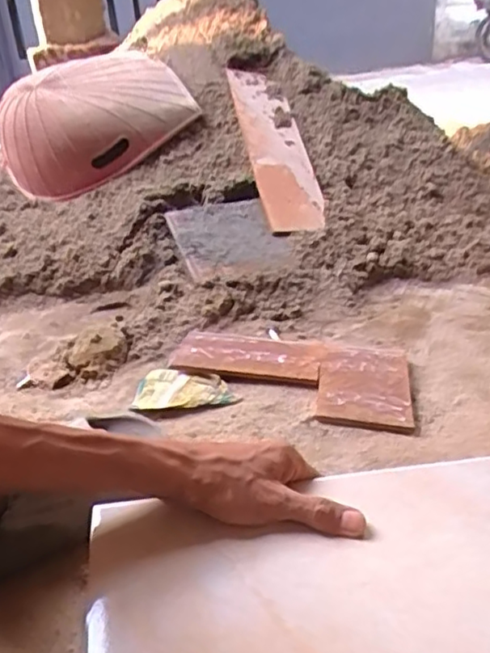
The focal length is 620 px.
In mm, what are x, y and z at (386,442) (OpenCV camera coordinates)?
(159, 130, 689)

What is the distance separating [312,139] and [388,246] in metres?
0.29

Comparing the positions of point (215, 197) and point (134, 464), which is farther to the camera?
point (215, 197)

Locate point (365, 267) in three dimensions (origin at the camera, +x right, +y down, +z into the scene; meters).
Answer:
(0.200, -0.097, 1.028)

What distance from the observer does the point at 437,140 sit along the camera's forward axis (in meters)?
1.27

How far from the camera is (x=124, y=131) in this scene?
1.18m

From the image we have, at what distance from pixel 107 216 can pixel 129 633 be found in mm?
845

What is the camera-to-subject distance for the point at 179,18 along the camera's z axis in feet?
4.60

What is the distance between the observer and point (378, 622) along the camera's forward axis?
0.39 metres

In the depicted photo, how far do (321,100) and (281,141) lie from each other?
0.499 feet

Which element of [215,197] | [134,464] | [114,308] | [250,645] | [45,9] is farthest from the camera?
[45,9]

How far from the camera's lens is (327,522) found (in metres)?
0.45

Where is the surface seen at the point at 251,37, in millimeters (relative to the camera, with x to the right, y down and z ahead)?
(12, -607, 1318)

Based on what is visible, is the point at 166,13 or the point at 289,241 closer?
the point at 289,241

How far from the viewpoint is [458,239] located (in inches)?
43.04

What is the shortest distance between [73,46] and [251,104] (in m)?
1.14

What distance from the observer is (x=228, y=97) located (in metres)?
1.22

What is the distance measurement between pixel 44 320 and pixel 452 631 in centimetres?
81.1

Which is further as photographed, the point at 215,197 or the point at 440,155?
the point at 440,155

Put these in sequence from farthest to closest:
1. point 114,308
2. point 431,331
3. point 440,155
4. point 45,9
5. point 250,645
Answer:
point 45,9 > point 440,155 > point 114,308 > point 431,331 > point 250,645

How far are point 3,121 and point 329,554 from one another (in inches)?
45.13

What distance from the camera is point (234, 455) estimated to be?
0.46 meters

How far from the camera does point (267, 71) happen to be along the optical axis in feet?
4.37
